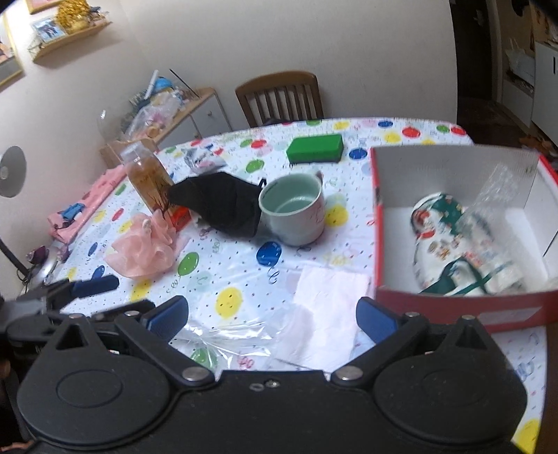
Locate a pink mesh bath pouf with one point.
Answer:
(143, 248)

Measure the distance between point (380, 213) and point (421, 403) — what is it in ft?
0.67

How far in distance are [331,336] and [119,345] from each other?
22.5 centimetres

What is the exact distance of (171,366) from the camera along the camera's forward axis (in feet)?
0.20

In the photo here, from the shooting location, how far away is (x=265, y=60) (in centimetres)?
102.8

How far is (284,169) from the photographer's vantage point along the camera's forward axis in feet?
1.64

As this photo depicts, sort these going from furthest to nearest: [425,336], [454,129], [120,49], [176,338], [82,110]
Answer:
1. [120,49]
2. [82,110]
3. [454,129]
4. [176,338]
5. [425,336]

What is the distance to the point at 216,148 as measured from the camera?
0.66m

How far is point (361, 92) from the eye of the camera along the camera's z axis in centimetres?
104.7

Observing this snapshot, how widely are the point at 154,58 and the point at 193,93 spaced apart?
0.36 metres

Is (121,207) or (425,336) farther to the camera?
(121,207)

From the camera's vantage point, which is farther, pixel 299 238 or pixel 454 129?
pixel 454 129

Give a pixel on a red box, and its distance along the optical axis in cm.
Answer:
(457, 304), 15.6 cm

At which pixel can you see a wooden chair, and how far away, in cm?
[279, 98], 115.9 cm

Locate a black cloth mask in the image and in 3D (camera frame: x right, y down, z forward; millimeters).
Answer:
[220, 204], at (-86, -54, 410)

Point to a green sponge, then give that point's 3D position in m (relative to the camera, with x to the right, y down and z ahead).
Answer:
(315,148), at (0.078, -0.168, 0.465)

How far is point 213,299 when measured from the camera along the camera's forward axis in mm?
337

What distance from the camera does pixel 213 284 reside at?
0.35 meters

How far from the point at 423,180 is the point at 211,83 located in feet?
4.11

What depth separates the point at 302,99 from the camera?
1.11 metres

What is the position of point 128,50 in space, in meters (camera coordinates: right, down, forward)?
(-0.769, -0.992, 0.942)

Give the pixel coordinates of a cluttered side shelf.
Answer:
[167, 105]

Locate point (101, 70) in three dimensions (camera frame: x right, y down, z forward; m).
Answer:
(-0.810, -0.790, 0.828)
